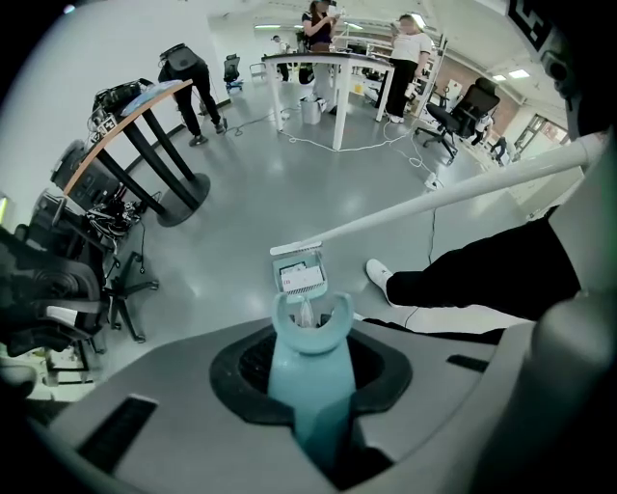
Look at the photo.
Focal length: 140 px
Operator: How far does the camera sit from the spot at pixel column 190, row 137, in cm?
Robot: The depth is 148.9 centimeters.
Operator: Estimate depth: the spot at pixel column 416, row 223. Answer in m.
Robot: Its depth is about 0.855 meters.
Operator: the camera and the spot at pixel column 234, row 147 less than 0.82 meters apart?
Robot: No
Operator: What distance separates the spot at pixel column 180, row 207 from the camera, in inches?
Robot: Close to 36.5 inches.
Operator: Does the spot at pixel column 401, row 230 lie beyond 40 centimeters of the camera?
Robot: Yes
